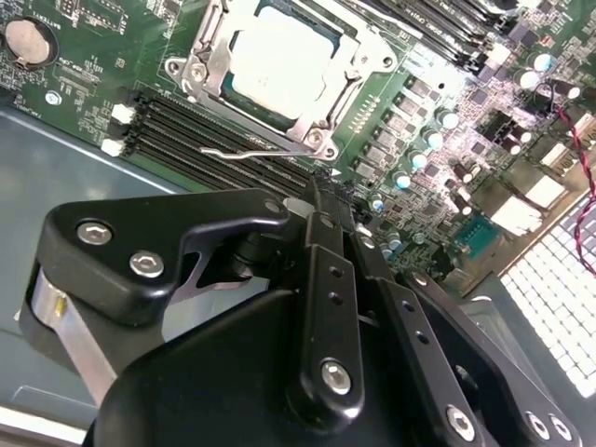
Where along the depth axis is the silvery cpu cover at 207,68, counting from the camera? approx. 184mm
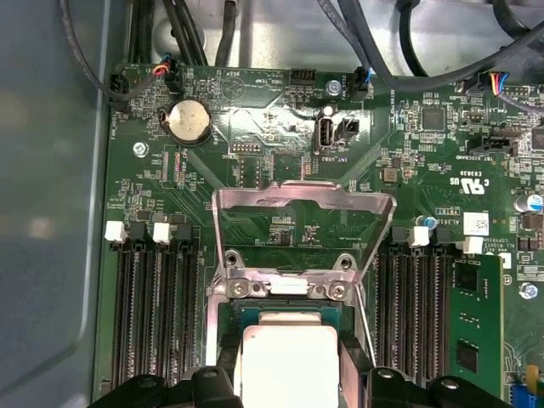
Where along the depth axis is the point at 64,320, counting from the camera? approx. 137mm
